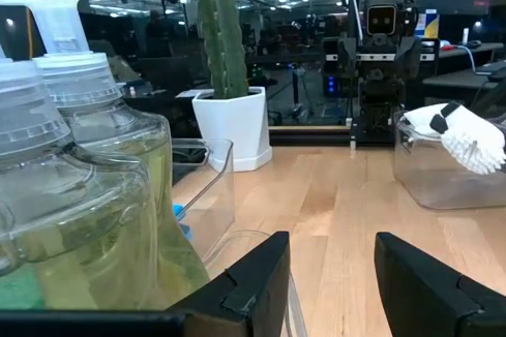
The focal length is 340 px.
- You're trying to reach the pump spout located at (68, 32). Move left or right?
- Left.
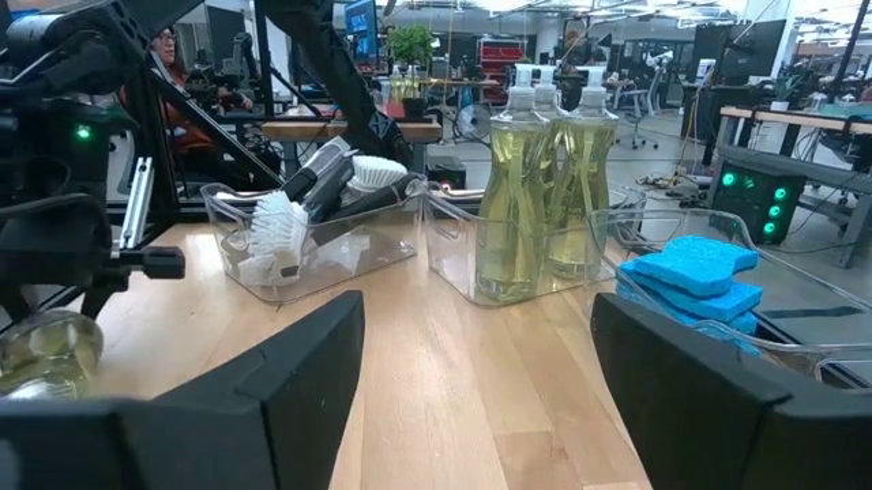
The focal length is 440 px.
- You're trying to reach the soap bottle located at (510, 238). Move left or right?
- Right.
